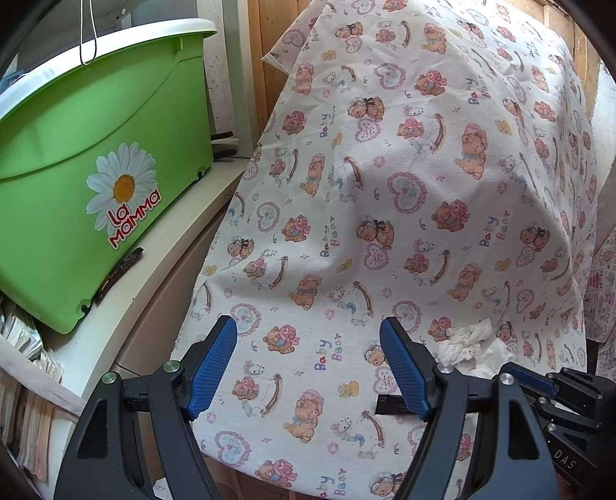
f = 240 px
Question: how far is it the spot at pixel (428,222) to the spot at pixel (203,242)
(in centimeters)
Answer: It comes to 29.6cm.

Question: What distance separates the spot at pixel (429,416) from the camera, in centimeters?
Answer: Around 5.6cm.

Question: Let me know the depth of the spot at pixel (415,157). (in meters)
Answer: It's 0.166m away.

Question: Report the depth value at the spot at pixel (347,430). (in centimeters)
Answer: 15.7cm from the camera.

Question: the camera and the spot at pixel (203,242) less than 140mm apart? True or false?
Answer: false

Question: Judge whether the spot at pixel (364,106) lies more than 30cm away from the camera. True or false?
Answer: false

